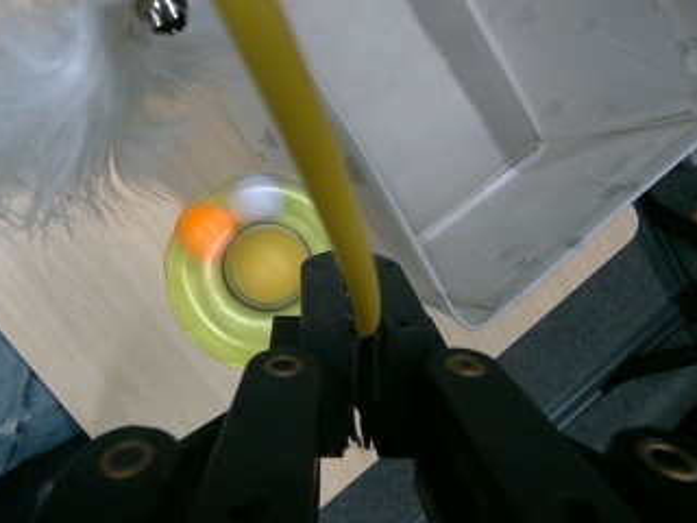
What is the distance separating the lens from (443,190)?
0.49 m

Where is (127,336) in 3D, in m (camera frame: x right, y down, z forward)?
(-0.197, 0.067, 0.404)

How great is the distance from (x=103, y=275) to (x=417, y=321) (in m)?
0.39

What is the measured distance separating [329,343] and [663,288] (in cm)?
163.6

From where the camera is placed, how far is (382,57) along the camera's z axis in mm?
468

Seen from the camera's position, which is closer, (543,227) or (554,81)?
(543,227)

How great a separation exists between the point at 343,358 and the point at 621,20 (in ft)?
1.43

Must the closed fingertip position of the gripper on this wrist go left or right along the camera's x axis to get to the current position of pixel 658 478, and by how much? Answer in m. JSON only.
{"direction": "right", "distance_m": 0.037}

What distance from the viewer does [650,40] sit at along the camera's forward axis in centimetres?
38.9

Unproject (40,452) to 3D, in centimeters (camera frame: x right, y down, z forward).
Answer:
(-30.4, 18.9, 43.7)

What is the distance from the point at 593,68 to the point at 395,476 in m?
1.03

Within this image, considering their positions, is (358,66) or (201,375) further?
(358,66)

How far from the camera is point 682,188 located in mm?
1470

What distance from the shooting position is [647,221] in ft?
4.66

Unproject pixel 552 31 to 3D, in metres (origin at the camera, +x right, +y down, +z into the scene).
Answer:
(0.185, -0.211, 0.451)

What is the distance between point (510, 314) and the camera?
0.53 meters

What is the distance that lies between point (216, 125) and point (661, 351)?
137.4 cm

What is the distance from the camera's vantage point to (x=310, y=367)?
7.4 cm

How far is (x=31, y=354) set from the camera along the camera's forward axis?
379mm

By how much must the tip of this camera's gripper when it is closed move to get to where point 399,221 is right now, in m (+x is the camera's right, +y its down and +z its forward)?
(0.030, -0.031, 0.155)

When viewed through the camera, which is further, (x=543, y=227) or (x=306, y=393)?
(x=543, y=227)

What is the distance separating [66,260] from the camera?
386 mm

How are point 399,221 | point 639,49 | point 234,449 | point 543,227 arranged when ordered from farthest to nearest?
point 639,49 > point 543,227 > point 399,221 > point 234,449

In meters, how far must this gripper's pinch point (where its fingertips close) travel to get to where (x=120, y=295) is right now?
0.35

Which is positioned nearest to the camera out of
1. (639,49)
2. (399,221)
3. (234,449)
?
(234,449)

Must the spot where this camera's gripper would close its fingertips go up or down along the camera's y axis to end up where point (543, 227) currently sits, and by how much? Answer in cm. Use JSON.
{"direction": "up", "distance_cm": 3.3}

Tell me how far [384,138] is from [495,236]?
15.2 cm
